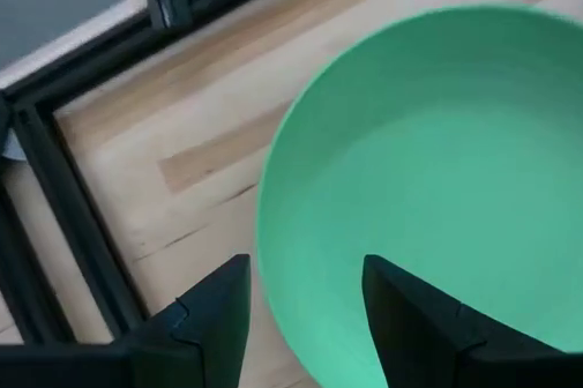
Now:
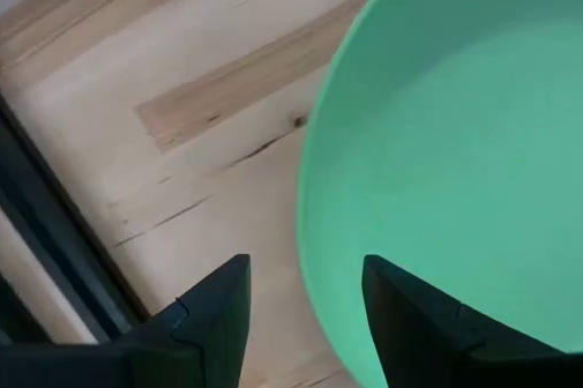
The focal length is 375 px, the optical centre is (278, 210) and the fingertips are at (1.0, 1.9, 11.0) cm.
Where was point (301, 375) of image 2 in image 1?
[270, 382]
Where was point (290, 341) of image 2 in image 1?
[261, 349]
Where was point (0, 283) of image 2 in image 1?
[47, 287]
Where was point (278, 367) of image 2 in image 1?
[250, 374]
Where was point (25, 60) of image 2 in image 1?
[92, 133]
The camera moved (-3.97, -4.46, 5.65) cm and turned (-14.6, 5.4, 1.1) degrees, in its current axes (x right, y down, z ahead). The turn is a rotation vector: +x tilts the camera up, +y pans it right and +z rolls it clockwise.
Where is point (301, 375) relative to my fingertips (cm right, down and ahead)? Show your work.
In image 1: (270, 382)
Lens distortion: small
Without the rotation = (270, 382) rotated by (14.6, -5.4, -1.1) degrees = (238, 277)
Shift in y = 277 - 375 = -98 px
Pixels from centre = 277 - 210 = 67 px
Depth = (focal length * move down - pixels from centre * move ahead) / shift = (375 * (-4.46) - 67 * 5.65) / (-98) = (-1672.5 - 378.55) / (-98) = -2051.05 / (-98) = 20.9 cm
Right of the camera = (x - centre x) * depth / focal length = (301 - 278) * 20.9 / 375 = 1.3 cm
Down from the camera = (y - centre y) * depth / focal length = (375 - 210) * 20.9 / 375 = 9.2 cm
From the fingertips = (right, down, depth) - fingertips = (1.3, 9.2, 20.9) - (1.0, 1.9, 11.0) = (0.3, 7.3, 9.9) cm
Between the fingers? no
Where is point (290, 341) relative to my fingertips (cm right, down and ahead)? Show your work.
In image 1: (261, 349)
Lens distortion: small
Without the rotation = (261, 349) rotated by (14.6, -5.4, -1.1) degrees = (229, 249)
Shift in y = 249 - 341 = -92 px
Pixels from centre = 249 - 210 = 39 px
Depth = (focal length * move down - pixels from centre * move ahead) / shift = (375 * (-4.46) - 39 * 5.65) / (-92) = (-1672.5 - 220.35) / (-92) = -1892.85 / (-92) = 20.6 cm
Right of the camera = (x - centre x) * depth / focal length = (290 - 278) * 20.6 / 375 = 0.7 cm
Down from the camera = (y - centre y) * depth / focal length = (341 - 210) * 20.6 / 375 = 7.2 cm
From the fingertips = (right, down, depth) - fingertips = (0.7, 7.2, 20.6) - (1.0, 1.9, 11.0) = (-0.3, 5.3, 9.6) cm
Between the fingers? no
